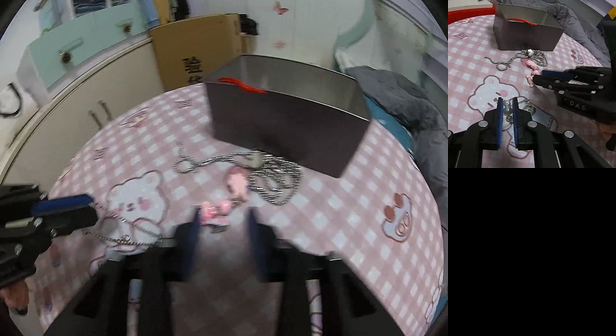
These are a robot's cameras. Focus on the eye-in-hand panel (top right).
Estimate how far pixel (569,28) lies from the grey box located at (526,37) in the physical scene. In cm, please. 84.8 cm
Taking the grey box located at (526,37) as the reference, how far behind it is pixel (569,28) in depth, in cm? 68.3 cm
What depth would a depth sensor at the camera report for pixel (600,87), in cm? 13.3 cm
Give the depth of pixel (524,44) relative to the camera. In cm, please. 23.7 cm
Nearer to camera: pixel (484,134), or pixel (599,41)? Pixel (484,134)
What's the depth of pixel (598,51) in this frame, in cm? 78.2 cm
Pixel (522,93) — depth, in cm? 18.8 cm
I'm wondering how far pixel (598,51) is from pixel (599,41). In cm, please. 42.0 cm
